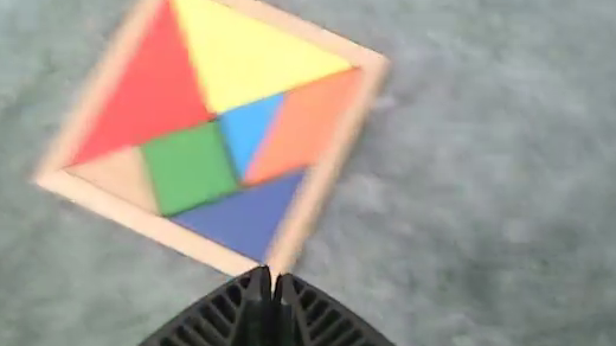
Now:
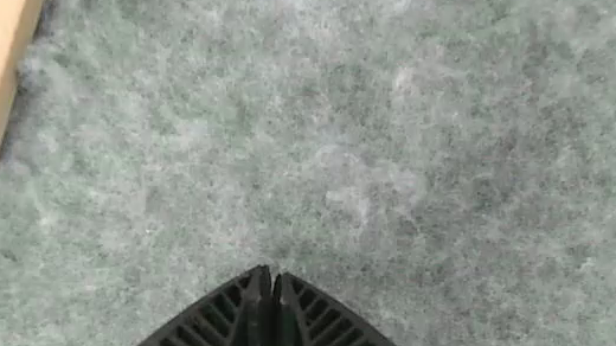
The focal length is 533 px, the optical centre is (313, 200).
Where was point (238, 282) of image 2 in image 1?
on the gripper
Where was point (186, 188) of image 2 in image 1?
[376, 320]
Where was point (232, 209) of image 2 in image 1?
[400, 336]
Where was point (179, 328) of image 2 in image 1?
on the gripper
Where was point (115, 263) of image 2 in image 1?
out of view
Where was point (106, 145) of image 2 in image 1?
[338, 289]
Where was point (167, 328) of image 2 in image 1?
on the gripper
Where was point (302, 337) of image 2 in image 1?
on the gripper
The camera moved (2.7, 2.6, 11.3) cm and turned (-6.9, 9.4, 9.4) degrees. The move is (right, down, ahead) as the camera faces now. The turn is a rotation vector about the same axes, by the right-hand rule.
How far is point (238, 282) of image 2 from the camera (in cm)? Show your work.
In image 1: it moves with the camera, so can't triangulate
Depth ≈ 12.1 cm
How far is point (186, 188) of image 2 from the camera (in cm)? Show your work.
In image 1: (376, 320)
Lens distortion: small
With the camera's turn undone = (376, 320) rotated by (6.9, -9.4, -9.4) degrees = (301, 249)
Shift in x = 301 - 186 = 115 px
Pixels from centre = 301 - 313 = -12 px
Depth = (focal length · move right - pixels from centre · move ahead) / shift = (533 · 2.7 - (-12) · 11.3) / 115 = (1439.1 - (-135.6)) / 115 = 1574.7 / 115 = 13.7 cm
